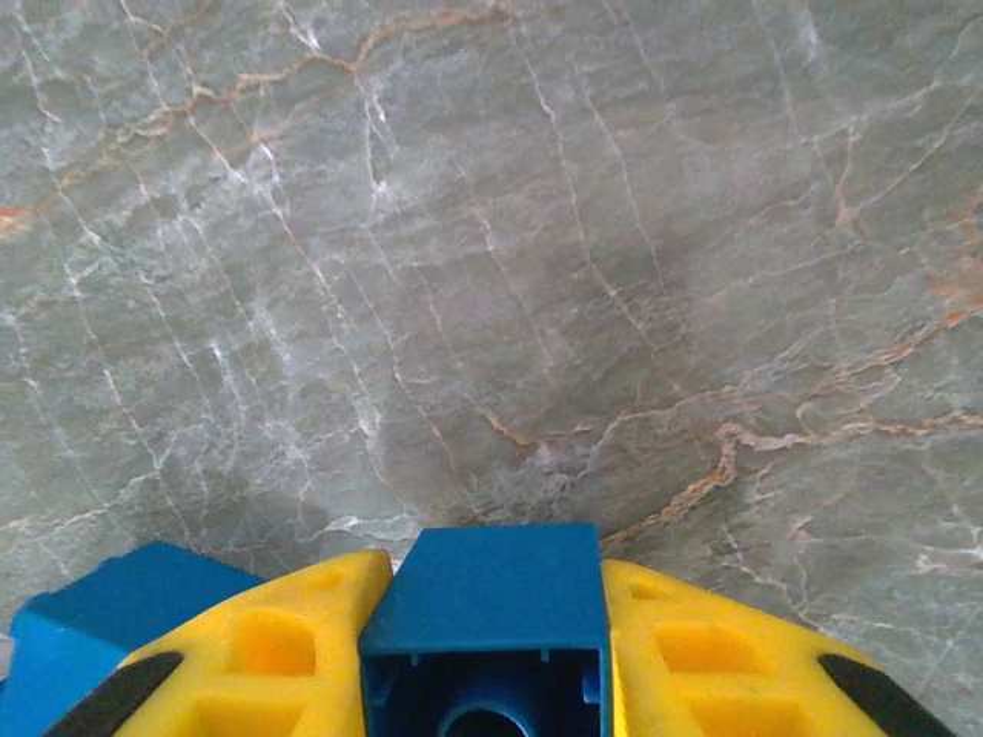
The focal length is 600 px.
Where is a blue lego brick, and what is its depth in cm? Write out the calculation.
Pixel: (486, 633)
Endpoints: (364, 631), (607, 631)
Size in pixels = 607 - 364 = 243 px
True size ≈ 2.8 cm
Depth = focal length × true size / size in pixels = 600 × 2.8 / 243 = 6.9 cm
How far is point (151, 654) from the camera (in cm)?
6.3
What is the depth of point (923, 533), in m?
0.104
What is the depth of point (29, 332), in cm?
13.1
